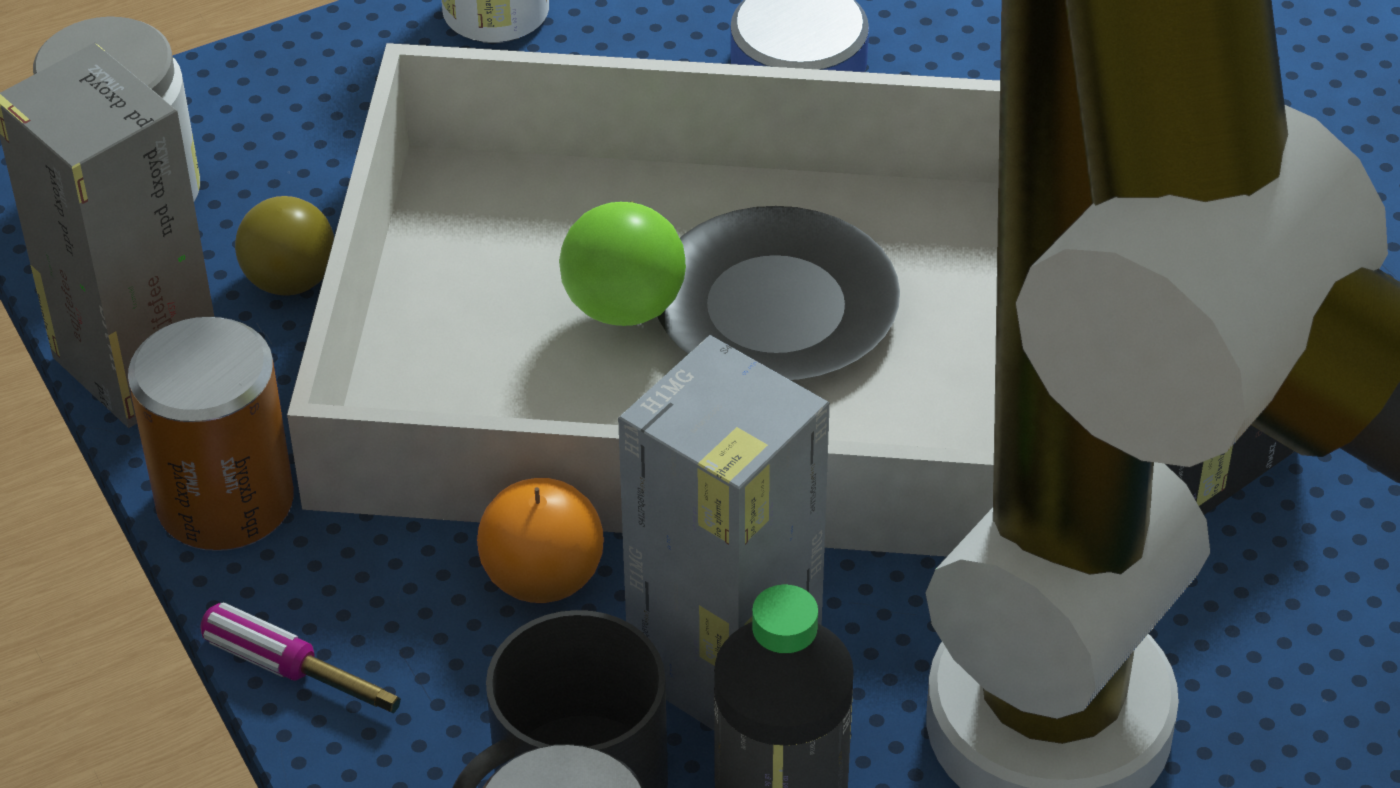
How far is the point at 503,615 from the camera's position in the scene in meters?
1.547

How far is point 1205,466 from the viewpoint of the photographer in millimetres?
1555

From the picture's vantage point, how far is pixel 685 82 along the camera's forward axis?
5.688 feet

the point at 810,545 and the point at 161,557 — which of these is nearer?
the point at 810,545

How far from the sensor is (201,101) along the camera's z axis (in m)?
1.826

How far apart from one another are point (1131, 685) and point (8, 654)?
4.793 ft

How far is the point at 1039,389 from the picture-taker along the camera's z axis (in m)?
1.279

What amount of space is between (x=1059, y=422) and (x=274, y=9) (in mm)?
2137

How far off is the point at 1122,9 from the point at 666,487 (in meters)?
0.429

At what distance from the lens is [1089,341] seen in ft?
3.447

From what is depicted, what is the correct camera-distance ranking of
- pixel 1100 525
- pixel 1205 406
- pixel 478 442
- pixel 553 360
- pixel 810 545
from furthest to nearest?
pixel 553 360 > pixel 478 442 > pixel 810 545 > pixel 1100 525 > pixel 1205 406

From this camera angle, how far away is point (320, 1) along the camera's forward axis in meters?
3.290

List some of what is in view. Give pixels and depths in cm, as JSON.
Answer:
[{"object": "can", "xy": [800, 34], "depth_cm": 181.2}]

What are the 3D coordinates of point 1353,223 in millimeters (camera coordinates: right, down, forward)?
(232, -61, 1054)

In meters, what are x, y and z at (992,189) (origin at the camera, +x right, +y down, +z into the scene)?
(0.174, -0.122, 1.763)

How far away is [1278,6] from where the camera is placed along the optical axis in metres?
1.882

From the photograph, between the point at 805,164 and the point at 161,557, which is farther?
the point at 805,164

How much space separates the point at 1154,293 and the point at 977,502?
53.2 cm
